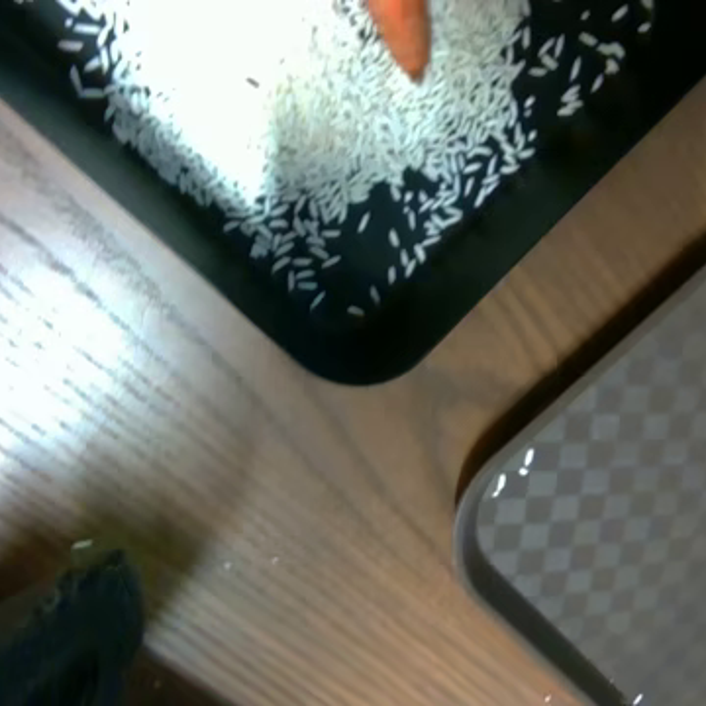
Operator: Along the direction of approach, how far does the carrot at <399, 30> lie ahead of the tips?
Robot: Approx. 15.1 centimeters
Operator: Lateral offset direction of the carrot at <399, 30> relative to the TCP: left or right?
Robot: Left
